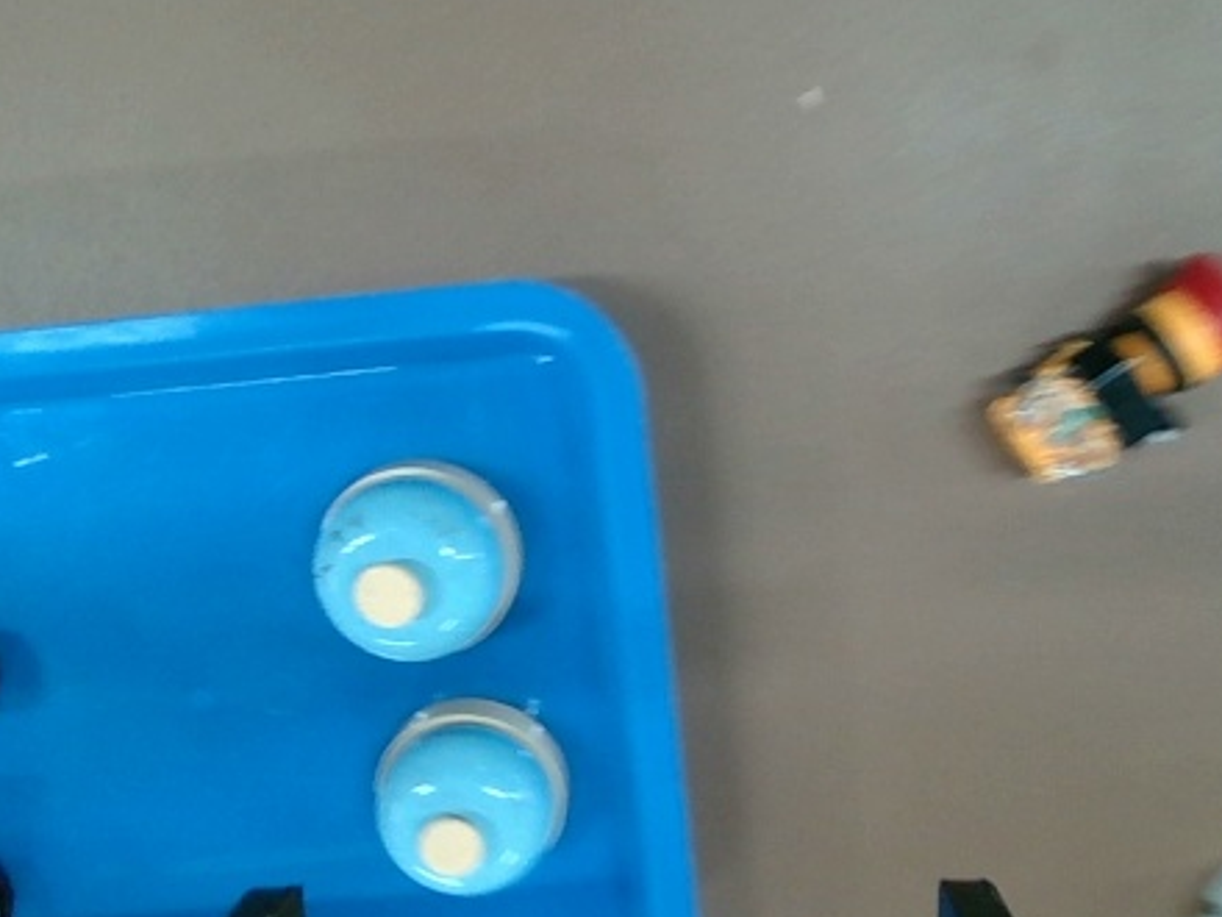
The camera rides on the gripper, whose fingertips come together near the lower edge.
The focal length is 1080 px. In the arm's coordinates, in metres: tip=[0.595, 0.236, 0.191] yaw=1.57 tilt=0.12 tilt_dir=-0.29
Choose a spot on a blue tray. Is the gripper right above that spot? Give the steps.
Blue tray: at (95, 496)
Where the gripper would land: (674, 552)
Gap right in the picture ≈ -0.192 m
Gap up in the picture ≈ 0.021 m
Picture right, in the arm's axes = (cos(yaw), sin(yaw)) = (cos(1.57), sin(1.57)) = (0.001, 1.000)
Picture up, in the arm's axes = (-sin(yaw), cos(yaw)) = (-1.000, 0.001)
Move = gap right · picture right + gap up · picture up = -0.192 · (0.001, 1.000) + 0.021 · (-1.000, 0.001) = (-0.021, -0.192) m
New position = tip + move = (0.595, 0.236) + (-0.021, -0.192) = (0.574, 0.044) m
Distance to move = √((-0.021)² + (-0.192)²) = 0.193 m
Lined up (within 0.02 m)? 0.193 ≥ 0.02, so no
